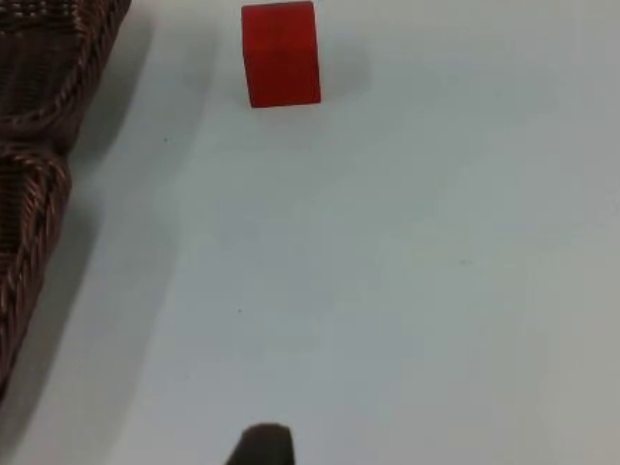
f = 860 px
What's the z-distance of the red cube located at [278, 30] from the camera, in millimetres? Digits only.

561

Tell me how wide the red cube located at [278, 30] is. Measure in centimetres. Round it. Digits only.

5

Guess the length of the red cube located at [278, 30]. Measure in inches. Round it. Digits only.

3

